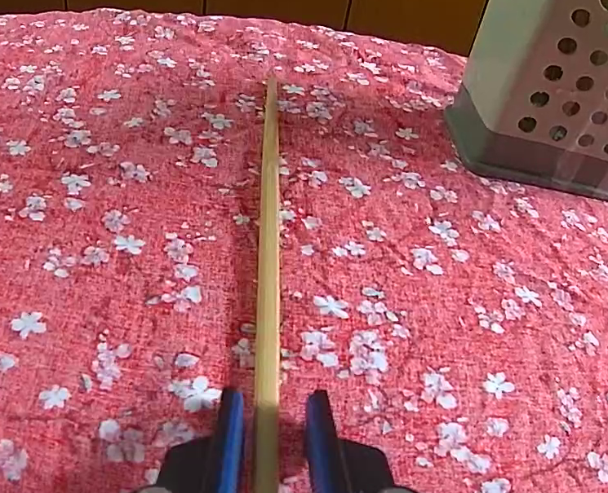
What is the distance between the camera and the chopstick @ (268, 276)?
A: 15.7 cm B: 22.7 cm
A
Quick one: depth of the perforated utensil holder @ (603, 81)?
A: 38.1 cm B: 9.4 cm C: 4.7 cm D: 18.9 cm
D
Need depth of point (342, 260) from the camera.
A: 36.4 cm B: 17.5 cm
B
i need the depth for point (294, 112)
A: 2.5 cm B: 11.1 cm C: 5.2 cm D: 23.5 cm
D
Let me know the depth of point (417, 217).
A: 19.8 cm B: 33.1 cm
A
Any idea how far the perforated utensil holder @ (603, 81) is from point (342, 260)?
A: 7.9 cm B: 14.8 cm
B
